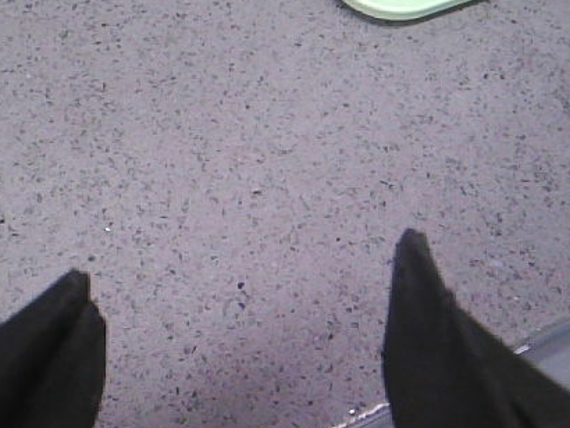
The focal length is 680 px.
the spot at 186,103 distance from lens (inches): 12.0
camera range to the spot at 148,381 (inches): 9.9
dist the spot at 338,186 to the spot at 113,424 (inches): 5.1
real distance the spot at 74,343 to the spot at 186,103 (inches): 8.6
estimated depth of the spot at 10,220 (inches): 10.8
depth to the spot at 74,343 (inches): 3.8
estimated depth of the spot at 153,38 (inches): 12.5
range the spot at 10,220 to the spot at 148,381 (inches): 3.4
